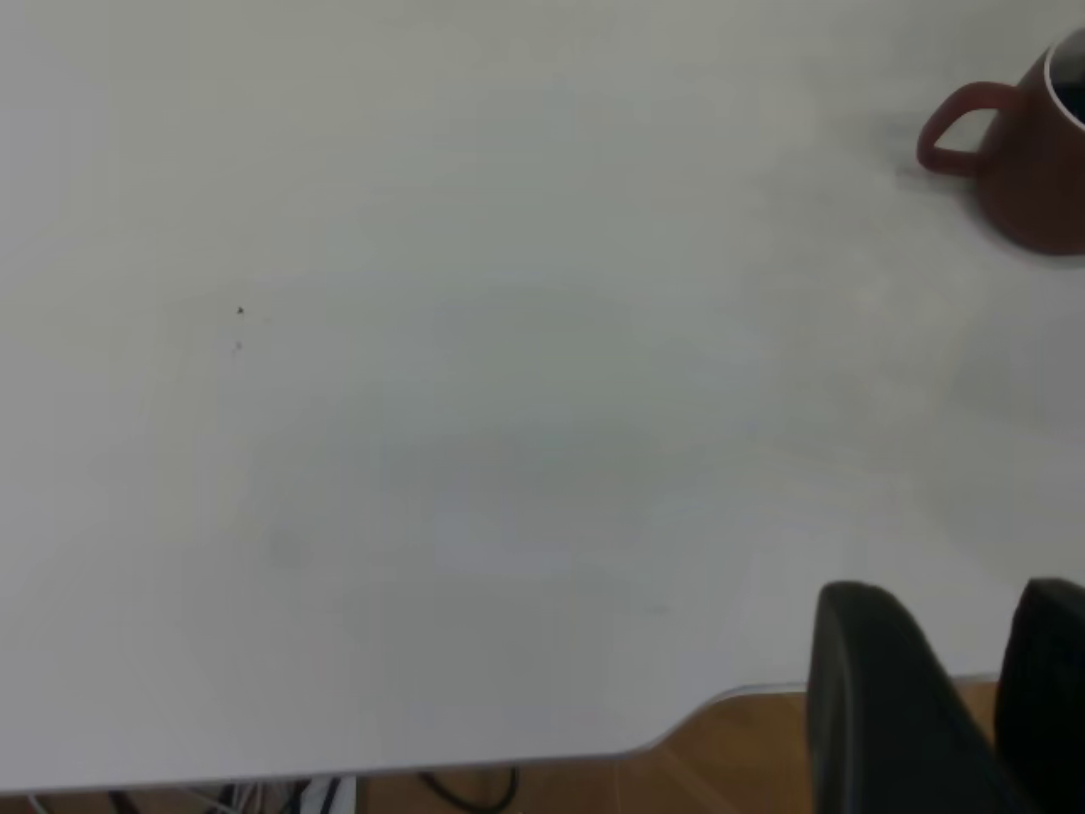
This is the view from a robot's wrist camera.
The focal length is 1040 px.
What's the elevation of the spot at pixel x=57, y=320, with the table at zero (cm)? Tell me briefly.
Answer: Relative to the table, the height of the spot at pixel x=57, y=320 is 0.0 cm.
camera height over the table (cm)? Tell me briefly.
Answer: The camera is 47.2 cm above the table.
